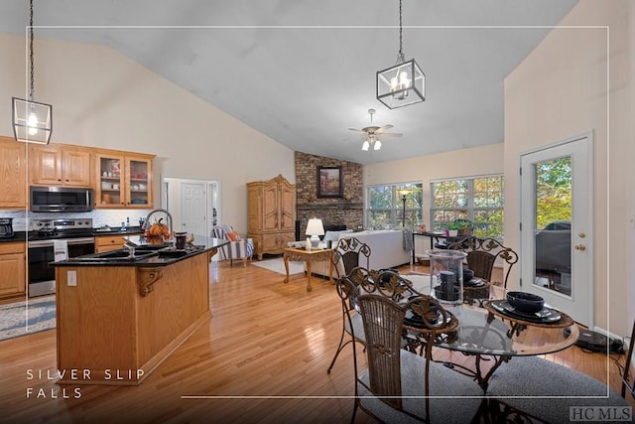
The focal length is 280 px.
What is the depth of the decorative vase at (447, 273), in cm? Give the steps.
Edge pixels: (449, 249), (449, 304)
Physical size ≈ 34.6 cm
Size in the image = 304 − 249 = 55 px
Distance = focal length × physical size / size in the image = 280 × 34.6 / 55 = 176.1 cm
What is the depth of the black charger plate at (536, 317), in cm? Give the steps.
Edge pixels: (492, 307), (561, 316)
Physical size ≈ 36.9 cm
Size in the image = √((561 − 492)² + (316 − 307)²) = 70 px
Distance = focal length × physical size / size in the image = 280 × 36.9 / 70 = 147.6 cm
